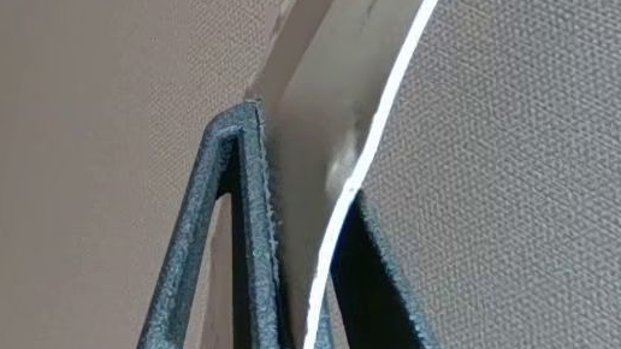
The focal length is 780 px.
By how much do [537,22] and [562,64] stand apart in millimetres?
11

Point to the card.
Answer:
(368,13)

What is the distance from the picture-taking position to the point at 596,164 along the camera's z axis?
17.0 cm

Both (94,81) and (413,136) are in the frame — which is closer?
(413,136)

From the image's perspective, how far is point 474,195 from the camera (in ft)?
0.615

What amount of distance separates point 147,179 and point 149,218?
0.013m

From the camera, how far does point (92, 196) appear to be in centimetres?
28.0

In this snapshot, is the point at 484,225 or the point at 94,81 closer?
the point at 484,225

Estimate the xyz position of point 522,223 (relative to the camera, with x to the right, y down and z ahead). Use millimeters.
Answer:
(46, 11, 181)

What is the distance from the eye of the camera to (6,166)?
12.49 inches

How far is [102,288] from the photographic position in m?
0.282

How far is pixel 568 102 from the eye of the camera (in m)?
0.172

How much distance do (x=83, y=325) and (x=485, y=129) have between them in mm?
180

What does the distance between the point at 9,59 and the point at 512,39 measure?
0.693 feet

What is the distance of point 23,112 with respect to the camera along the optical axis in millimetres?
305

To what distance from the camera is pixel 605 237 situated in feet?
0.560

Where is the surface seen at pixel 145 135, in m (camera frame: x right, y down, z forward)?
(-0.056, -0.013, 0.259)
